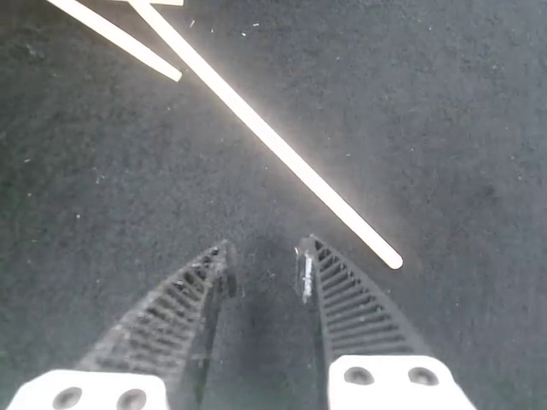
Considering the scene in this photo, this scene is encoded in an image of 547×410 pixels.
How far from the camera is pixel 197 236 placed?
5.81 inches

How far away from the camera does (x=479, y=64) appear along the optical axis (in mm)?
188

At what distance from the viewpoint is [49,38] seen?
0.154 meters

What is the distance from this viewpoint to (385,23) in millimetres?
183

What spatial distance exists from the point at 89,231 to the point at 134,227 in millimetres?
16

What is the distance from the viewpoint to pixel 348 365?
81mm

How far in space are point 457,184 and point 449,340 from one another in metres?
0.066

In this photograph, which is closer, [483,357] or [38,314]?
[38,314]

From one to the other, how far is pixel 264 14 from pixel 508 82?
0.122 metres

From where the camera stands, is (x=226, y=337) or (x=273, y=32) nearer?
(x=226, y=337)

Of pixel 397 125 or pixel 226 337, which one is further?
pixel 397 125

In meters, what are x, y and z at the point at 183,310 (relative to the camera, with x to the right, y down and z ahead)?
(-0.022, 0.029, 0.102)

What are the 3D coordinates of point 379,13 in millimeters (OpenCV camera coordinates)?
(52, -89, 184)

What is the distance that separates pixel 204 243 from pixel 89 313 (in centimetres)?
4.6

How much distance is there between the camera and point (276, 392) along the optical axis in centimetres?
14.1

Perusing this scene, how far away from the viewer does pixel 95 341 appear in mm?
135

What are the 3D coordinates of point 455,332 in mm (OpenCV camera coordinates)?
(76, 53, 157)

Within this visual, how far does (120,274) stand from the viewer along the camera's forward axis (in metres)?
0.140

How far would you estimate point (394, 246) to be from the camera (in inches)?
6.31

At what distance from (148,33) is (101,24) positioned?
0.019 m

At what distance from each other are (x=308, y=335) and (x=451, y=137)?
4.28 inches
